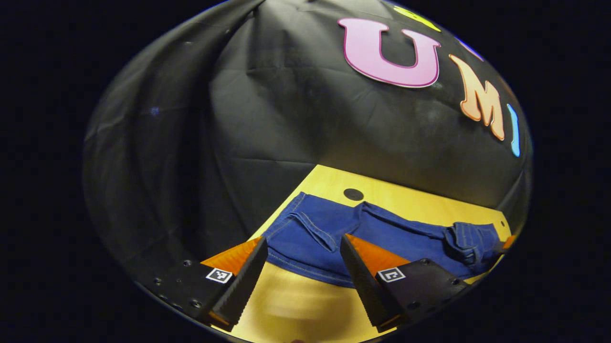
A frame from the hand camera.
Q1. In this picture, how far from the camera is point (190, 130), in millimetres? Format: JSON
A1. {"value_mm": 385}

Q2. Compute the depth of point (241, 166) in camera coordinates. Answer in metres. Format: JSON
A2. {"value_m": 0.509}

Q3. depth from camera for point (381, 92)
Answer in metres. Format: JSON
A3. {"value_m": 0.328}

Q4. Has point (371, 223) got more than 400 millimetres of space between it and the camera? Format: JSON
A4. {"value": false}

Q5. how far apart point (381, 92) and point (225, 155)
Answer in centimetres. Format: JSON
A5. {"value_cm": 55.4}

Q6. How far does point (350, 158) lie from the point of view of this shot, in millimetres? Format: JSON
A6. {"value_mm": 457}

